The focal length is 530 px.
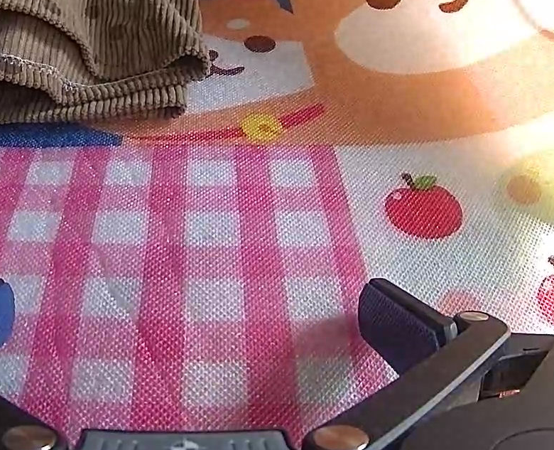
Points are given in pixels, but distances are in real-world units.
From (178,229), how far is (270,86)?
0.097 m

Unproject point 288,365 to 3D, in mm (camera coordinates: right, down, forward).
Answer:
(4, 40, 149)

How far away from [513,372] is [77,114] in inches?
7.26

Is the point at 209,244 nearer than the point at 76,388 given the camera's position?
No

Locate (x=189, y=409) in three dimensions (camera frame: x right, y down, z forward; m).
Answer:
(-0.022, 0.050, 0.137)

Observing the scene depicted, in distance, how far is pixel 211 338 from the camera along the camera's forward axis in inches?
5.99

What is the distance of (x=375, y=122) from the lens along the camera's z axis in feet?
0.752

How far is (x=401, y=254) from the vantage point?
0.597ft

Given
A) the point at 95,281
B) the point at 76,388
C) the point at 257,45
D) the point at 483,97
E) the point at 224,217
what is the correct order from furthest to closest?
the point at 257,45 > the point at 483,97 > the point at 224,217 > the point at 95,281 > the point at 76,388

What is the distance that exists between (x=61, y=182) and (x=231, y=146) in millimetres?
69

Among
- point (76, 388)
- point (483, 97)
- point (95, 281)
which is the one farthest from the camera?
point (483, 97)

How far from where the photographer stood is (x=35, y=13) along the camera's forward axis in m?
0.188

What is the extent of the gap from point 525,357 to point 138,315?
4.29 inches

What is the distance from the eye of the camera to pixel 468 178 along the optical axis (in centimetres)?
20.8

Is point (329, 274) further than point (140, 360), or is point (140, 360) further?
point (329, 274)

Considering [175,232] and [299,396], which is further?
[175,232]

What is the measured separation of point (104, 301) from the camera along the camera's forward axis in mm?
155

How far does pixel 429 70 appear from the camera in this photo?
24.7 centimetres

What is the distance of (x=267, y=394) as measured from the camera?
0.468 ft

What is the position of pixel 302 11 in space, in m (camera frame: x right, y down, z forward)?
(0.018, -0.121, 0.288)

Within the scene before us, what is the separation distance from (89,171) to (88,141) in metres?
0.019

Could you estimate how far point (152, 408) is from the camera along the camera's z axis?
0.135 metres

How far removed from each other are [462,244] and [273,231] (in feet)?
0.230
